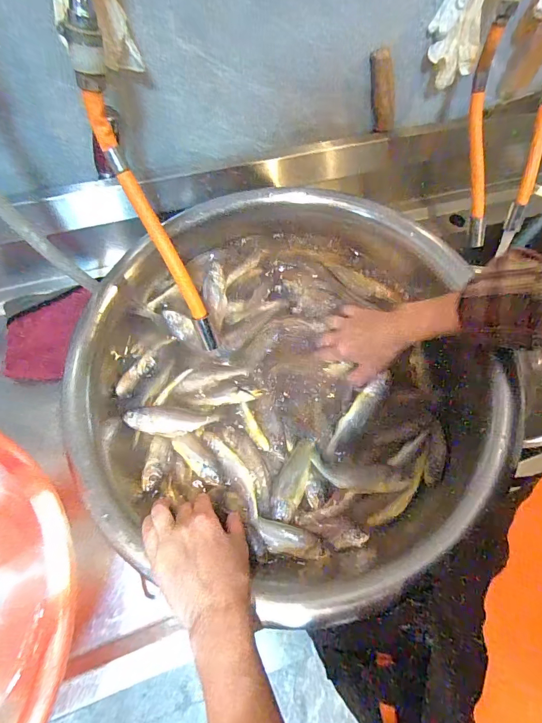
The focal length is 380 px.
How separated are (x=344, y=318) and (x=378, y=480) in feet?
0.720

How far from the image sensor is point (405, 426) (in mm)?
484

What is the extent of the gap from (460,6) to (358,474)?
0.599 meters

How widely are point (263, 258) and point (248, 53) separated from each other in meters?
0.257

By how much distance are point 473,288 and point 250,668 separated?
38.6cm

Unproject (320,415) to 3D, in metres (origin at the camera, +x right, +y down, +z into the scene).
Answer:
(0.066, 0.072, 0.505)

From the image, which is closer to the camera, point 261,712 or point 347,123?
point 261,712

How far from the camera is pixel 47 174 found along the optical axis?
0.511 meters

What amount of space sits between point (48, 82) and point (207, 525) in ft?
1.710

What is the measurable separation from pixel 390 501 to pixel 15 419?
21.56 inches

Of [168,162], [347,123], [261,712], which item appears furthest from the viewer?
[347,123]

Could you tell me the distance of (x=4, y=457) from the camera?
37.5 cm

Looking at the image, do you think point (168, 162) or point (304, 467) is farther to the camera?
point (168, 162)

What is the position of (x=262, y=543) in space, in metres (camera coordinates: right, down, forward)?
(-0.010, 0.210, 0.435)

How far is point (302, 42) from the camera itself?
1.635 feet

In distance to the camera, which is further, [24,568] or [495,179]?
[495,179]

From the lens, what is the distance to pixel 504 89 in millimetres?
641

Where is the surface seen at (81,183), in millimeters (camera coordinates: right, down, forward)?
(-265, -250, 528)

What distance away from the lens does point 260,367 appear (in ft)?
1.726

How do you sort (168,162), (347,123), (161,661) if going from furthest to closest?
(347,123), (168,162), (161,661)

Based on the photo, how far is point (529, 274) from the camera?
0.354m

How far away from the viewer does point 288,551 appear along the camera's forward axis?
433 mm

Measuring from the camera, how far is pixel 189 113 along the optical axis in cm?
51.8
